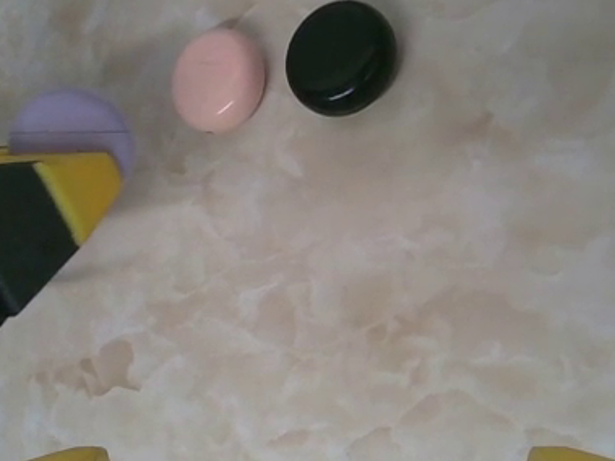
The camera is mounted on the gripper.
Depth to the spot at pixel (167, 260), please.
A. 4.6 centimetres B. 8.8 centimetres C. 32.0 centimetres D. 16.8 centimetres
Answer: C
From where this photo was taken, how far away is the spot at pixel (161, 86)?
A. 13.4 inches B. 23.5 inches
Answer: A
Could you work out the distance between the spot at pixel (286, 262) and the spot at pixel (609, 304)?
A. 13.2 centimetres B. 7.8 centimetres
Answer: A
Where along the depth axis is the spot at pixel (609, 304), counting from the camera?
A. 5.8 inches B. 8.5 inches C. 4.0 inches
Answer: B
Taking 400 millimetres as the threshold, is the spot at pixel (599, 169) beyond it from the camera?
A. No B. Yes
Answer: A
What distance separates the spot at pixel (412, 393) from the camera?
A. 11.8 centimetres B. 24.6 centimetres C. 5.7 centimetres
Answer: B
